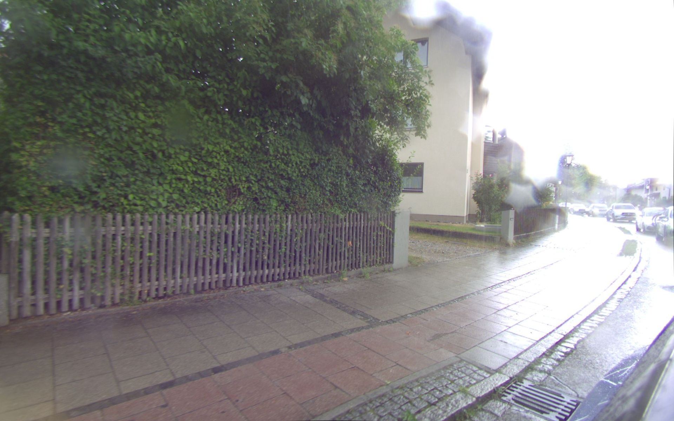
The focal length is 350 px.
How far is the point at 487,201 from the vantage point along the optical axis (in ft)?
57.4

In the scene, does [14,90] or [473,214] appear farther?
[473,214]

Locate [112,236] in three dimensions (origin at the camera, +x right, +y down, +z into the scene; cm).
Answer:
(-243, 32, 385)

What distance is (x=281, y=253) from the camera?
530 centimetres

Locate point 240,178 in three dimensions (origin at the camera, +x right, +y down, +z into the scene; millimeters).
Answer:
(-1452, -430, 5481)

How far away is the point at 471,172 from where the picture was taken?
764 inches

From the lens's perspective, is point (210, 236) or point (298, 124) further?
point (298, 124)

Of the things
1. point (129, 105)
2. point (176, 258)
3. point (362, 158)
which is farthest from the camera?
point (362, 158)

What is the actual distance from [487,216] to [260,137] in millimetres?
15206

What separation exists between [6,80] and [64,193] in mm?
1168

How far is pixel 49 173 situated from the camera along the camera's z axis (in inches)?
141

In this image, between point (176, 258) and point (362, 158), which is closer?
point (176, 258)

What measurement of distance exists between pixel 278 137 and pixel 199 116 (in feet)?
3.68

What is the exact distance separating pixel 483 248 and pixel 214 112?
8564 millimetres

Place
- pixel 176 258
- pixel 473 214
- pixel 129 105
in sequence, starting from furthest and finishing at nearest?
pixel 473 214
pixel 176 258
pixel 129 105

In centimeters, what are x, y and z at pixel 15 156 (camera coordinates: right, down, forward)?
(-304, -46, 334)

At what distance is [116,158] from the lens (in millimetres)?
3877

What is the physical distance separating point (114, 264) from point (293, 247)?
2.38m

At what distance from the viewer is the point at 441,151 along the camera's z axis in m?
16.5

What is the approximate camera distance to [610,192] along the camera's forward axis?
3069 inches

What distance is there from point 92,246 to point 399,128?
5.26m

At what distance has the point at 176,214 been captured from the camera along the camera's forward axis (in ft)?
14.0

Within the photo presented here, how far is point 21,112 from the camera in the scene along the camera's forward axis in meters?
3.47
